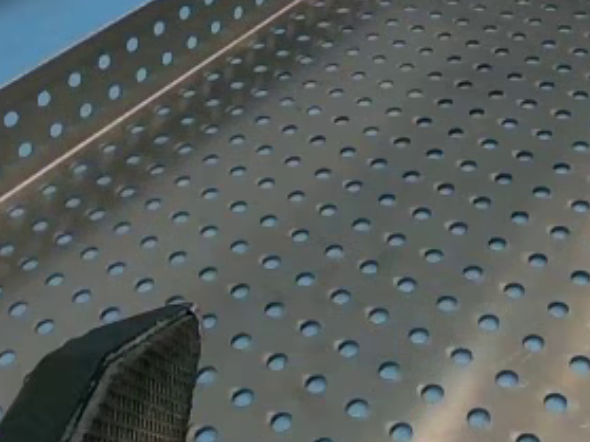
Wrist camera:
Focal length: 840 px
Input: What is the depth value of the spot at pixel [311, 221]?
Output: 30.2 centimetres
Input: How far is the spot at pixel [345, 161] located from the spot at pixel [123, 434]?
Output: 24.7 centimetres
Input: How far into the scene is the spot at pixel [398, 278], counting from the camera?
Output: 27.4 centimetres
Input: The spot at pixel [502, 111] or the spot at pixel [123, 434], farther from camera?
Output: the spot at pixel [502, 111]
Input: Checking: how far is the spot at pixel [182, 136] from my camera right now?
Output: 35.6 centimetres
